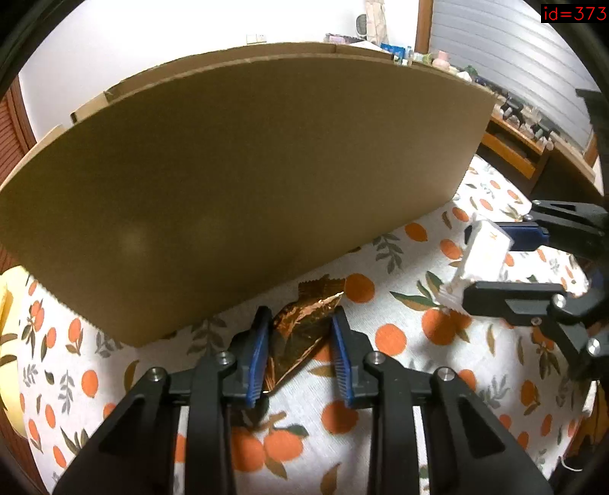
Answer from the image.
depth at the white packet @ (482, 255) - 9.0 cm
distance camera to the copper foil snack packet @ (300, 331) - 11.0 cm
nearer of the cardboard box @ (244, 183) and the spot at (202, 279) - the cardboard box @ (244, 183)
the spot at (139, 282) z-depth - 7.8 cm
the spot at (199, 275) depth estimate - 9.6 cm
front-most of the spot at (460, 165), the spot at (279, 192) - the spot at (279, 192)
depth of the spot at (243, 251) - 10.0 cm
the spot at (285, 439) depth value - 8.9 cm
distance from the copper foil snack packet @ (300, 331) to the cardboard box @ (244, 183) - 7.4 cm
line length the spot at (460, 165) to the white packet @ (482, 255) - 10.4 cm
